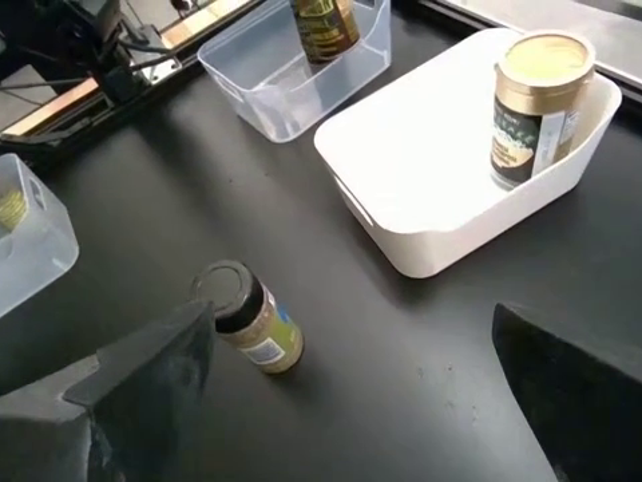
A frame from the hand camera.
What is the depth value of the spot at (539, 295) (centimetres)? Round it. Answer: 32
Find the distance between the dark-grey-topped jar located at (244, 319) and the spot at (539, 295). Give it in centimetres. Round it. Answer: 22
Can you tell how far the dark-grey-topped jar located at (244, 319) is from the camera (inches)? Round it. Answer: 11
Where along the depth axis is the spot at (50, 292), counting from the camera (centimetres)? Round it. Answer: 47
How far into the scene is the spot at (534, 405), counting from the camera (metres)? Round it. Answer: 0.09
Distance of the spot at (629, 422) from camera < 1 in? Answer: no
